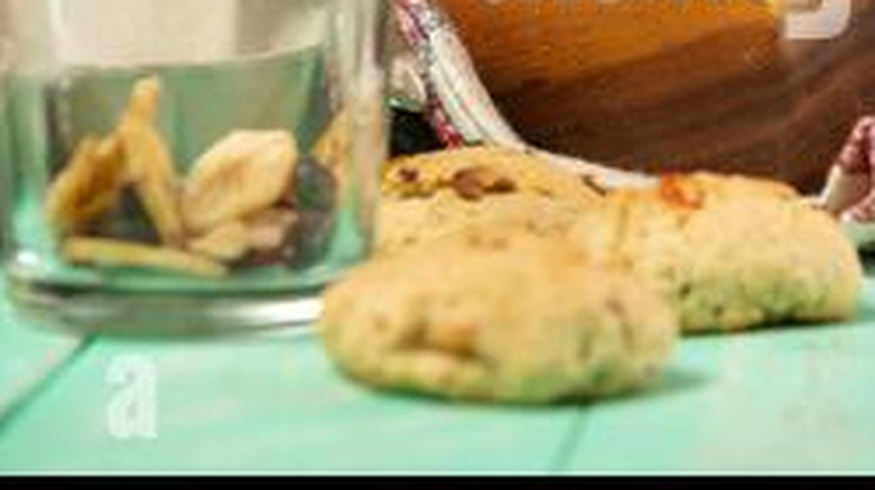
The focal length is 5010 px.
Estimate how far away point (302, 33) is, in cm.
99.4
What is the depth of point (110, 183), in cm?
97.5
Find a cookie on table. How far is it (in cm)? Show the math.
Pixel: (498, 323)
Edges: (323, 316), (677, 330)
Size in the image = sqrt((677 - 323)^2 + (330 - 316)^2) = 354 px
Real size ≈ 6.6 cm
Depth = focal length * real size / size in the image = 5010 * 6.6 / 354 = 93.4 cm
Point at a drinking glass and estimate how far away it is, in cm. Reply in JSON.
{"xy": [187, 71], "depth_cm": 98.4}
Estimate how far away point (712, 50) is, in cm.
112.7
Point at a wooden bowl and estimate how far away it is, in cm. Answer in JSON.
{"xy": [841, 75], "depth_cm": 112.7}
